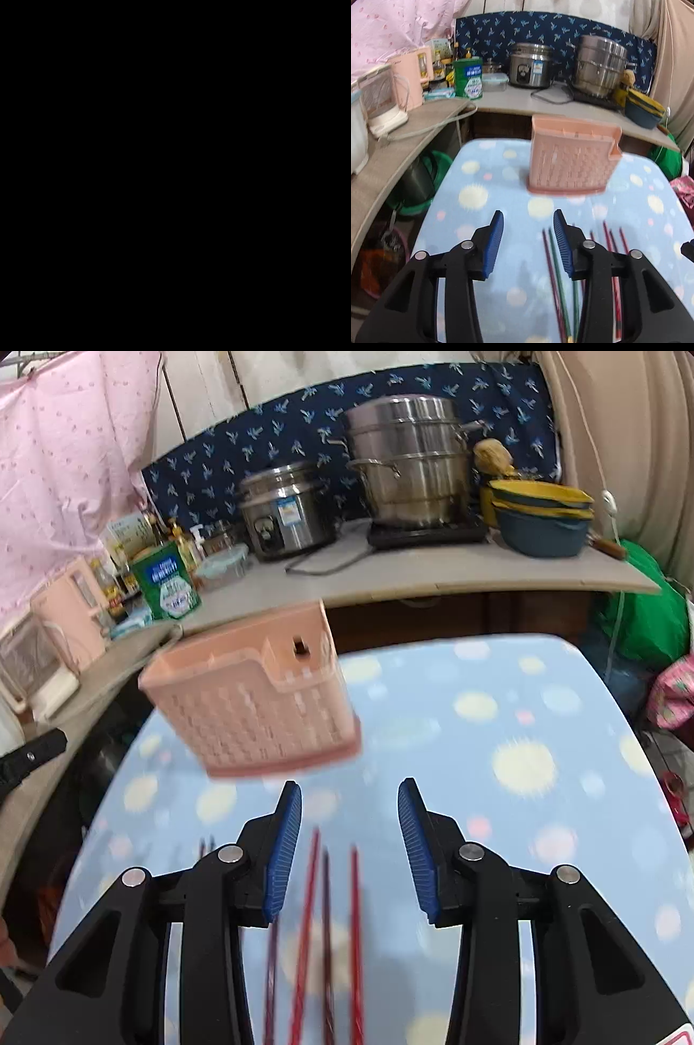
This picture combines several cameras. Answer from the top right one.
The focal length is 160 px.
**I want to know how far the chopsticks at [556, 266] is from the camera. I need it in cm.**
22.2 cm

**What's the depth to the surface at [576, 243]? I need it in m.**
0.077 m

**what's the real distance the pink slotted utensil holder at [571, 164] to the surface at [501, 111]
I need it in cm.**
40.4 cm

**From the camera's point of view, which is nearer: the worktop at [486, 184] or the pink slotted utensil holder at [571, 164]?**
the pink slotted utensil holder

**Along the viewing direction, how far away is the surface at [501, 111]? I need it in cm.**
57.7 cm

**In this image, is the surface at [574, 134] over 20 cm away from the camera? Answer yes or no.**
yes

